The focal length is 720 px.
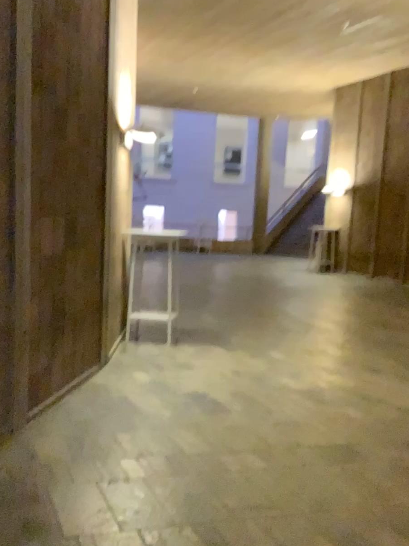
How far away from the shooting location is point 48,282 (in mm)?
4798

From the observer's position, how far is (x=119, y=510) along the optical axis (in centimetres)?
339

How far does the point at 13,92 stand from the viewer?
4.22 meters

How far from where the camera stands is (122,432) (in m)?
4.45

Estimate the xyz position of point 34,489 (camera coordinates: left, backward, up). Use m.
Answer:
(0.85, -3.54, -1.08)

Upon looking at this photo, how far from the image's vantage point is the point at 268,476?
3941 millimetres

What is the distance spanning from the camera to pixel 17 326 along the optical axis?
4.38 meters

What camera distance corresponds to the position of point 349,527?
3304 mm

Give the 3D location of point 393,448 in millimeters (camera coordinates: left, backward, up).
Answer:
(-1177, -4423, -1094)

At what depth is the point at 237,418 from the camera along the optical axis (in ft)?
15.7

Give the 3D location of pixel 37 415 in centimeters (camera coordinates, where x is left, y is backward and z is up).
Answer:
(109, -466, -93)

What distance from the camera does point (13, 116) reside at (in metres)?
4.24
